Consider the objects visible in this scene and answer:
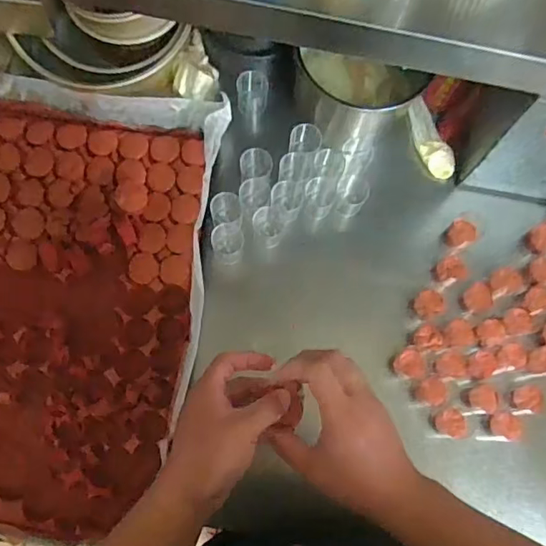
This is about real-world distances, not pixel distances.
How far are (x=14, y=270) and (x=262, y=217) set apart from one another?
350mm

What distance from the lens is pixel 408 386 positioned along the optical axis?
705 mm

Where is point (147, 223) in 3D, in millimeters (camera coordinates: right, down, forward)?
(-178, -62, 736)

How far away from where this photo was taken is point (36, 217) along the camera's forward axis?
0.732m

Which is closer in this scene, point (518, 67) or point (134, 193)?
point (518, 67)

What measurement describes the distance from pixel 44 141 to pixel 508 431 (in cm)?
76.0

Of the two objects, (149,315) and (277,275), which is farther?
(277,275)

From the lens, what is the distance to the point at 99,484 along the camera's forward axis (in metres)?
0.633

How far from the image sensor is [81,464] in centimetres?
64.1

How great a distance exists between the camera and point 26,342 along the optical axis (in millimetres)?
684

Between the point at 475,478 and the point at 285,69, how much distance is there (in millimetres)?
633

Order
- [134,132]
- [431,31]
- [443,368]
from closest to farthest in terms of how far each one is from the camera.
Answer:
[431,31] → [443,368] → [134,132]

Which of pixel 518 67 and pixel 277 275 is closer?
pixel 518 67

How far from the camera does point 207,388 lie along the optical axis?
436 mm

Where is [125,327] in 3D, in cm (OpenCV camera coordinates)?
(-20.4, 8.0, 70.0)

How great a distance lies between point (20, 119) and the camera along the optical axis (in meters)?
0.770

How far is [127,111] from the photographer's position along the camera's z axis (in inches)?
30.39

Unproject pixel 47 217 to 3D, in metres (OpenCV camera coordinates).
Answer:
(-0.315, -0.071, 0.731)

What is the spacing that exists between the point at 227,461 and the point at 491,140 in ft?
1.821

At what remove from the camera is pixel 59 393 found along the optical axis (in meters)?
0.663

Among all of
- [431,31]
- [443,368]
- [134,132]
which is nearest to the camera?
[431,31]

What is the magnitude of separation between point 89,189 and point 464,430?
615 millimetres

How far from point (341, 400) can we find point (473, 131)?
54.2 centimetres
